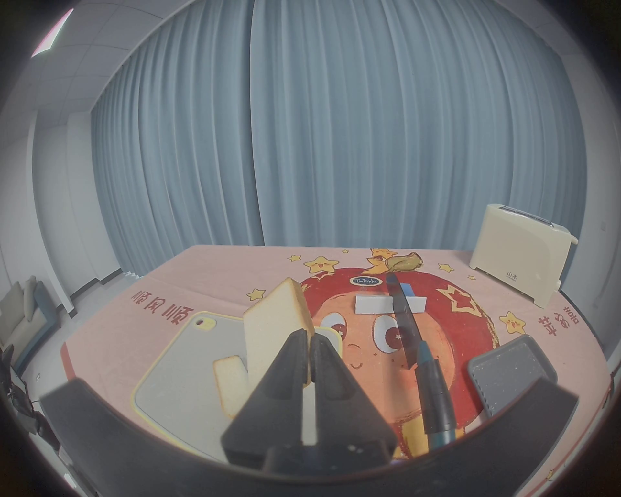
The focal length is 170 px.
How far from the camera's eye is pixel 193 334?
0.21m

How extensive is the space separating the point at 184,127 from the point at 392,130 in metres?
1.33

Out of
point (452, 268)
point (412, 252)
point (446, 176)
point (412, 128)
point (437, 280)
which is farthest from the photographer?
point (446, 176)

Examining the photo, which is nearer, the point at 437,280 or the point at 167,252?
the point at 437,280

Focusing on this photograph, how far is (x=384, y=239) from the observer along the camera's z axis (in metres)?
0.91

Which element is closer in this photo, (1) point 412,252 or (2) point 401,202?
(1) point 412,252

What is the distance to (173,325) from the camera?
22.5 cm

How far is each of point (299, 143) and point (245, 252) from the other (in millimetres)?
662

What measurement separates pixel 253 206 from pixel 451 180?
1.15m

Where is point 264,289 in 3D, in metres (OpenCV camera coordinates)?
(-0.090, 0.079, 0.318)

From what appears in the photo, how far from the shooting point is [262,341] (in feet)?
0.35

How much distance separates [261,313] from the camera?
4.79 inches

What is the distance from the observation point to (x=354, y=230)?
3.037ft

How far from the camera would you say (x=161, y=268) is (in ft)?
1.37

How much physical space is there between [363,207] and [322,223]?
246 millimetres

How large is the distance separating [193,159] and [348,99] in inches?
40.88

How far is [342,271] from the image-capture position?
36.3 cm

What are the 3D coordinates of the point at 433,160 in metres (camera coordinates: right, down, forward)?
(0.631, -0.454, 0.679)

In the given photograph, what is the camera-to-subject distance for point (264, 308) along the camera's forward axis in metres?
0.12

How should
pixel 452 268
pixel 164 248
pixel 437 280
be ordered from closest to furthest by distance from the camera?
pixel 437 280, pixel 452 268, pixel 164 248

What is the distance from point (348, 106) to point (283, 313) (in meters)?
0.95

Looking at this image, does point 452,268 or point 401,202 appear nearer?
point 452,268

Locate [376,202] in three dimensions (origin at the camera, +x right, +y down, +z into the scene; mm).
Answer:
(348, -244, 832)
